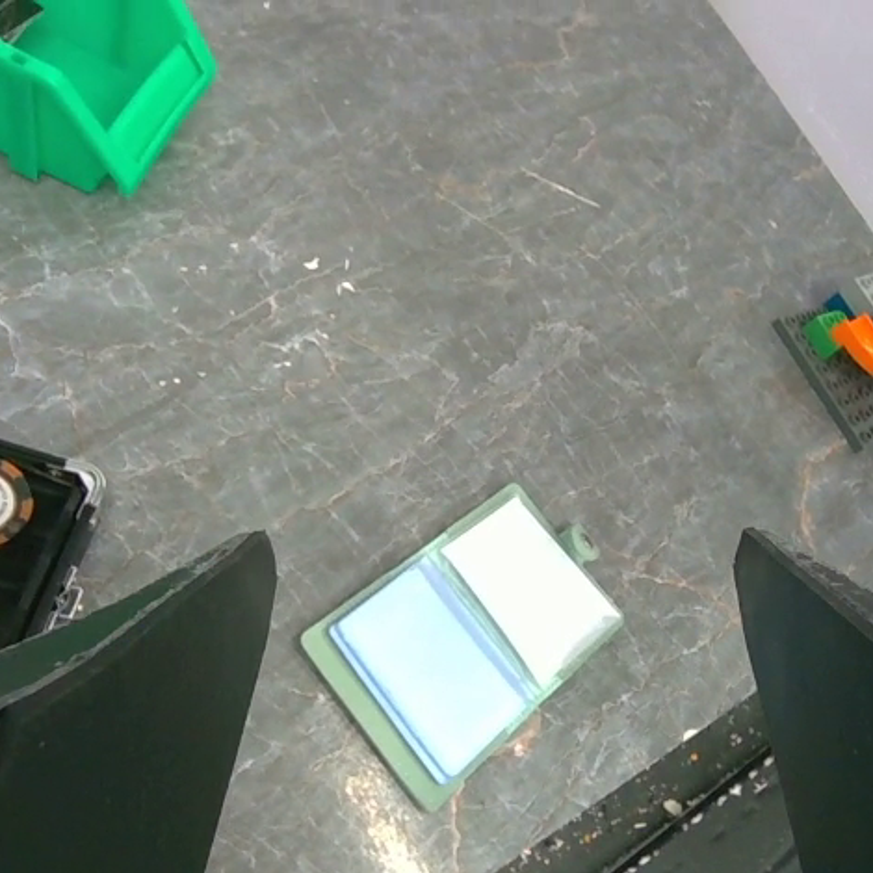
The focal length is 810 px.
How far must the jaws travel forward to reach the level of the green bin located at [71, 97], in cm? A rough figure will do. About 30cm along the axis.
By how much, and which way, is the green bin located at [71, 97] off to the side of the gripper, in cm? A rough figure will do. Roughly 21cm to the left for the green bin located at [71, 97].
